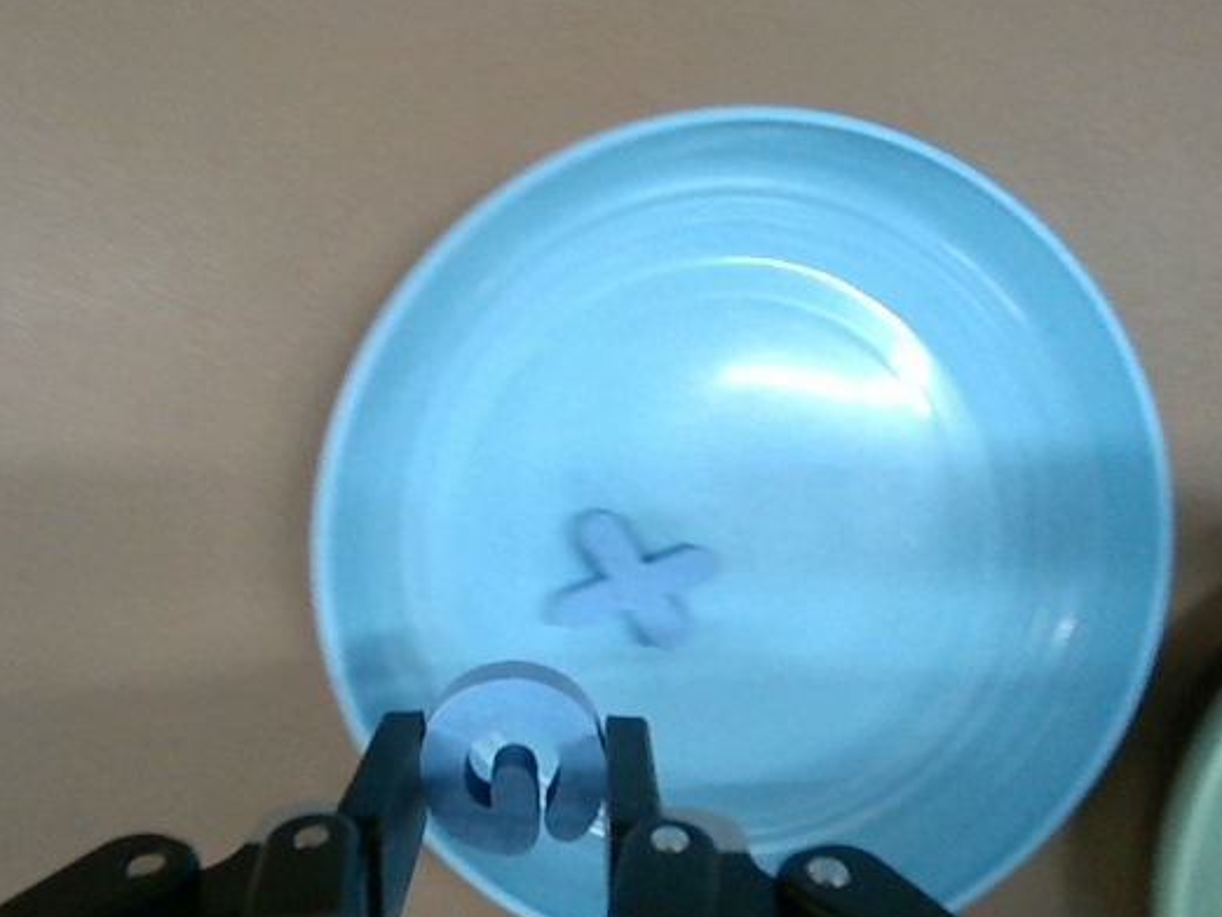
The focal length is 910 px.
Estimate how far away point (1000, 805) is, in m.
0.224
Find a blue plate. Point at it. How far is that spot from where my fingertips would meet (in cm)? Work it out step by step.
Where the fingertips would meet: pixel (513, 794), depth ≈ 16.4 cm
Blue plate: pixel (754, 430), depth ≈ 22.5 cm
Forward = object depth - fingertip depth = 22.5 - 16.4 = 6.1 cm
Right of the fingertips ≈ 5.6 cm
Down from the fingertips ≈ -6.7 cm
Straight-line distance = √(forward² + right² + down²) = √(6.1² + 5.6² + (-6.7)²) = 10.7 cm
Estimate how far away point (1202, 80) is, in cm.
23.7
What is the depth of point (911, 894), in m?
0.105
